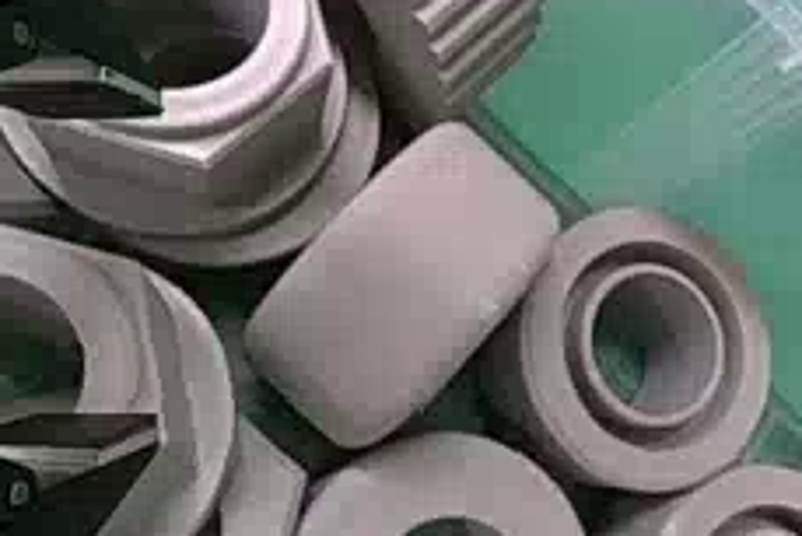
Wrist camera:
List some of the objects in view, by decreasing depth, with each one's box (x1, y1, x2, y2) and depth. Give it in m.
- gray hex flanged nut: [483, 210, 770, 494]; 0.277 m
- gray hex flanged nut: [245, 123, 560, 448]; 0.201 m

